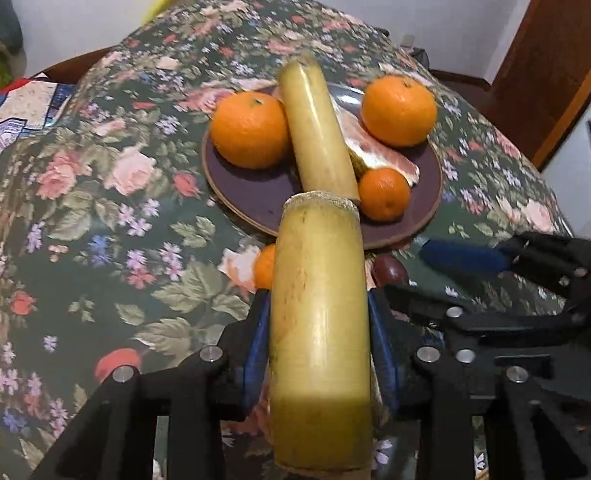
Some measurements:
<question>Estimate the camera's range to the surface at (236, 382). I need it in meters. A rough figure will do.</question>
<answer>0.07 meters</answer>
<question>Can you tell how far the brown plate near (252, 193) is from the camera? I need it in meters. A rough figure will do.</question>
<answer>0.21 meters</answer>
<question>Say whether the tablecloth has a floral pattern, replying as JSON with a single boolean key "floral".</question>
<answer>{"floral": true}</answer>
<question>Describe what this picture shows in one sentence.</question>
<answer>A black gripper with blue pads holds a pale yellow-green cylindrical object above a table with a dark floral tablecloth, where a dark plate holds orange fruits and other items.</answer>
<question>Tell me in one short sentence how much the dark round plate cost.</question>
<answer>I can't tell the plate's price from the photo.</answer>
<question>What's the z-distance of the surface at (472, 174) from the camera? I need it in meters. A rough figure will do.</question>
<answer>0.26 meters</answer>
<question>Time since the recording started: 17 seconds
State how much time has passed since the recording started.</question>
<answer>17 seconds</answer>
<question>I need to know which of the surface at (381, 71) and the surface at (312, 70) is farther from the camera.</question>
<answer>the surface at (381, 71)</answer>
